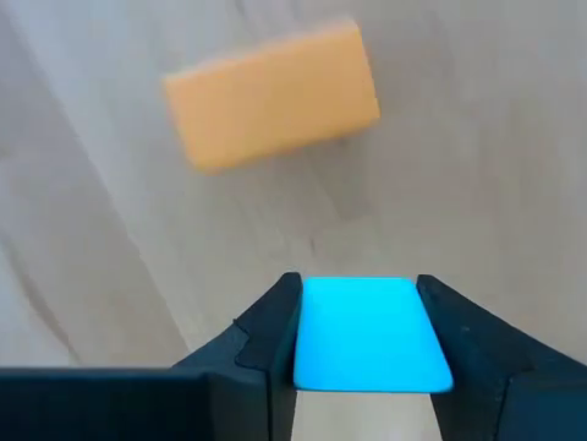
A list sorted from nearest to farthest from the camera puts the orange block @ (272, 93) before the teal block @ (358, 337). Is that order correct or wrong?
Wrong

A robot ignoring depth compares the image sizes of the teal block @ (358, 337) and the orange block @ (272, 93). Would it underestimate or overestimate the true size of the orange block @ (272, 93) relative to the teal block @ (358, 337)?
Underestimate

